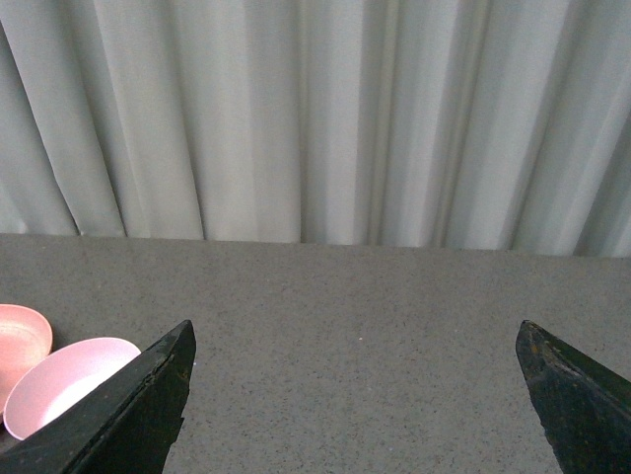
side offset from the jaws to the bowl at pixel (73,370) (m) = 0.27 to the left
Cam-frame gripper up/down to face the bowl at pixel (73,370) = down
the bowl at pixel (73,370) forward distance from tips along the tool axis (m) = 0.22
